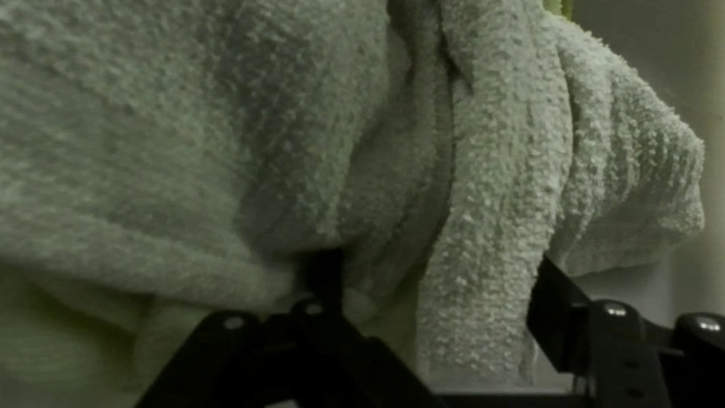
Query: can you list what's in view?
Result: there's a pale, nubby towel-like cloth, some yellowish-green fabric, a plain greyish surface and the black gripper fingers.
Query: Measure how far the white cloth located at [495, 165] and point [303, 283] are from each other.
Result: 0.061 m
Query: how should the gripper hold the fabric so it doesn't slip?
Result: pinch a thick fold firmly
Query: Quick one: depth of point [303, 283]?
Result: 0.140 m
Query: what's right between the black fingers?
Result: part of a pale, textured cloth
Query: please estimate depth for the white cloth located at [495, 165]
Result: 0.126 m
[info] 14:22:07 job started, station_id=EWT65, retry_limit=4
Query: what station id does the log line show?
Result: the station id in the log is EWT65.
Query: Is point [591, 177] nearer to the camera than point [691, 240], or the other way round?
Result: point [591, 177]
